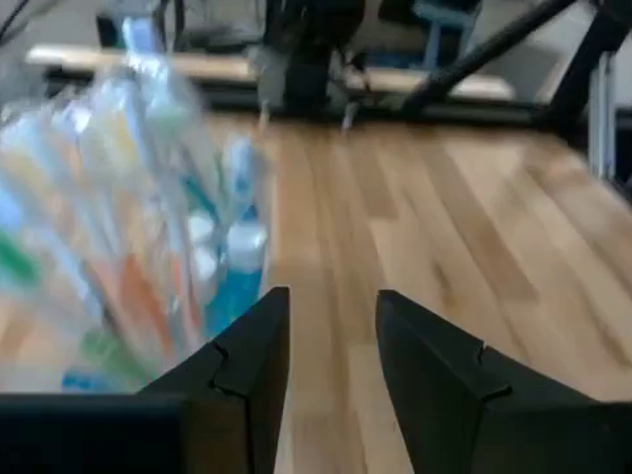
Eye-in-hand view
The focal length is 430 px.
the spot at (602, 348) depth (from camera): 34.1 cm
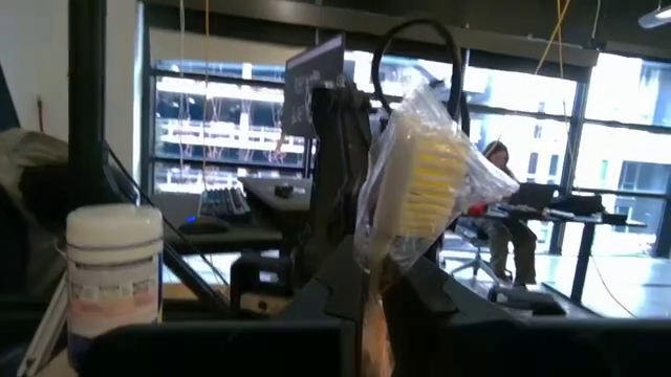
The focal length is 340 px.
the spot at (149, 90) depth (from camera): 316.2 cm
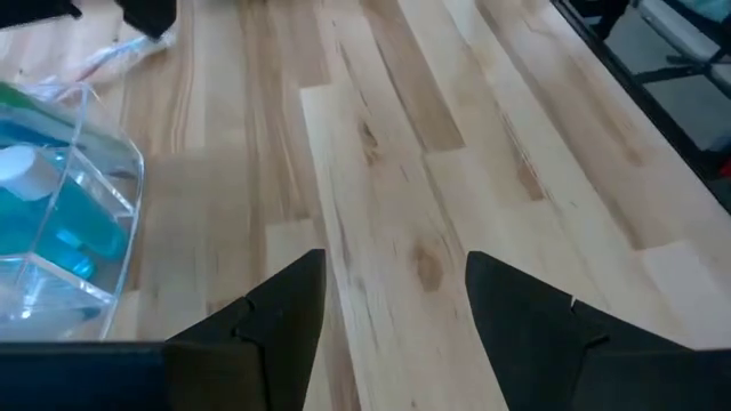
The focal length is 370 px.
the spot at (713, 275) depth (from camera): 26.4 cm
